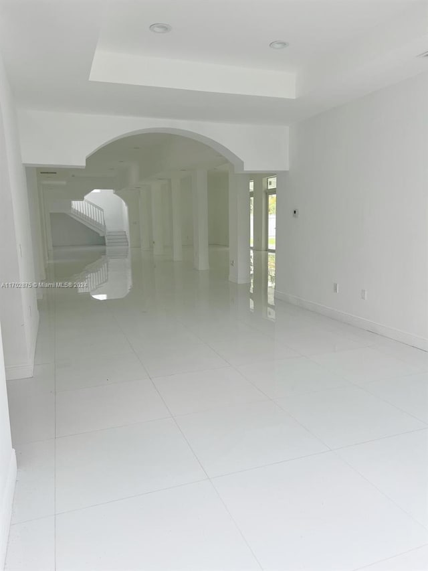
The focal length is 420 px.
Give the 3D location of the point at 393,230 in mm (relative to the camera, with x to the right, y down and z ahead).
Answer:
(1959, -598, 4551)

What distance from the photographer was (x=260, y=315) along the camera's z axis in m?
5.97

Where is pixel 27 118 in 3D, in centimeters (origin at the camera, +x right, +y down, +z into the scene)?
(-230, -207, 516)

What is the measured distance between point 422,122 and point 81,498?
4284mm

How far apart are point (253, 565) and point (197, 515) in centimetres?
38

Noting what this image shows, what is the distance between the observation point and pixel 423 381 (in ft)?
11.5

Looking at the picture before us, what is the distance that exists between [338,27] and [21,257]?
11.7ft

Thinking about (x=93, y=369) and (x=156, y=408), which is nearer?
(x=156, y=408)

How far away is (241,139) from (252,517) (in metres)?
5.41

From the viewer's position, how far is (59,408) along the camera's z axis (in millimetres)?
3166

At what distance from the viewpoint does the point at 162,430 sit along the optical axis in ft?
9.19

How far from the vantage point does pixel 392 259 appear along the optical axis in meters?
4.59

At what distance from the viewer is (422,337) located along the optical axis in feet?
14.0

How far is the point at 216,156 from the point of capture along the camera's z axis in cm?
836

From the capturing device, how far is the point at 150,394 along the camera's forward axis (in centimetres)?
337

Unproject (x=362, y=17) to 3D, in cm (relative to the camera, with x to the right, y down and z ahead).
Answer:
(126, -226, 352)

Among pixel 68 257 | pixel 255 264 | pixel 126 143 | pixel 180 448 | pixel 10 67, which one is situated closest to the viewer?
pixel 180 448

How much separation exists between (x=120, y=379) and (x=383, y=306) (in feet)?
9.98

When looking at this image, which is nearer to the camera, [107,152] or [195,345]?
[195,345]

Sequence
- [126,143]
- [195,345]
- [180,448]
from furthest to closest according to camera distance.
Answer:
[126,143], [195,345], [180,448]

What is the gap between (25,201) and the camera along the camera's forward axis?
544 centimetres

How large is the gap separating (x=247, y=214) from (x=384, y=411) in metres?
6.37
